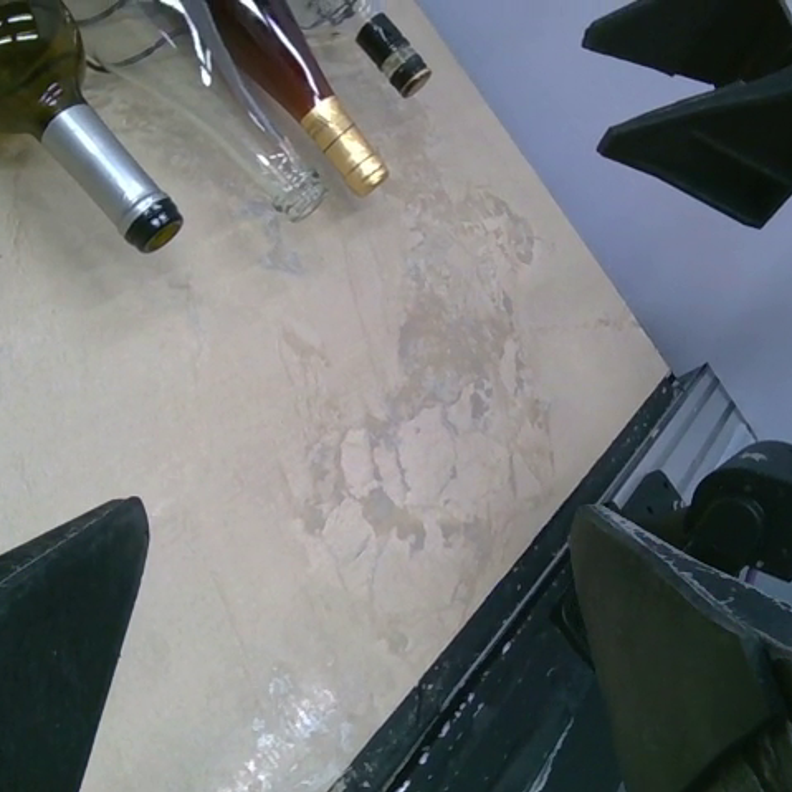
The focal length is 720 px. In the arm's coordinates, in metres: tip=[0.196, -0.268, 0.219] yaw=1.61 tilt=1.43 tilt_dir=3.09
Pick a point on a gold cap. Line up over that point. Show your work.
Gold cap: pixel (328, 123)
Spot straight below the gripper: (87, 680)
Error right in the image ≈ 0.061 m
Error up in the image ≈ 0.344 m
Image right, in the arm's axes = (cos(yaw), sin(yaw)) = (cos(1.61), sin(1.61)) = (-0.039, 0.999)
Image up, in the arm's axes = (-sin(yaw), cos(yaw)) = (-0.999, -0.039)
Move = error right × image right + error up × image up = 0.061 × (-0.039, 0.999) + 0.344 × (-0.999, -0.039) = (-0.346, 0.048) m
Goal = tip + move = (0.196, -0.268) + (-0.346, 0.048) = (-0.150, -0.220) m
Length of the move = √((-0.346)² + 0.048²) = 0.349 m
Lined up to begin with (within 0.02 m)? 0.349 ≥ 0.02, so no
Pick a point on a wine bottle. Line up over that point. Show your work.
Wine bottle: pixel (5, 65)
Spot straight below the gripper: (87, 680)
Error right in the image ≈ -0.110 m
Error up in the image ≈ 0.235 m
Image right, in the arm's axes = (cos(yaw), sin(yaw)) = (cos(1.61), sin(1.61)) = (-0.039, 0.999)
Image up, in the arm's axes = (-sin(yaw), cos(yaw)) = (-0.999, -0.039)
Move = error right × image right + error up × image up = -0.110 × (-0.039, 0.999) + 0.235 × (-0.999, -0.039) = (-0.230, -0.119) m
Goal = tip + move = (0.196, -0.268) + (-0.230, -0.119) = (-0.034, -0.387) m
Length of the move = √((-0.230)² + (-0.119)²) = 0.259 m
Lined up to begin with (within 0.02 m)? 0.259 ≥ 0.02, so no
